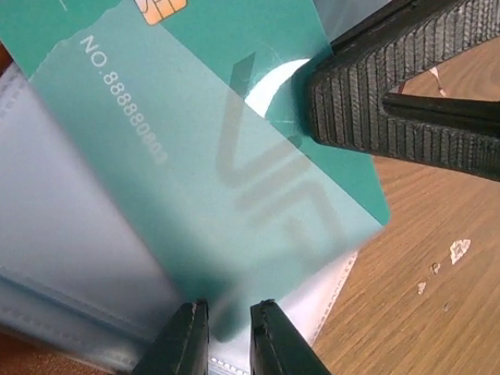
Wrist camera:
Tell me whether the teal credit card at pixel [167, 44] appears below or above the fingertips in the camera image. The teal credit card at pixel [167, 44] appears above the fingertips in the camera image.
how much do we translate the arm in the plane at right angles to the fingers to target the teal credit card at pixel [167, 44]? 12 millimeters left and 60 millimeters up should do it.
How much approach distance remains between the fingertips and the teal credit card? 11 millimeters from the fingertips.
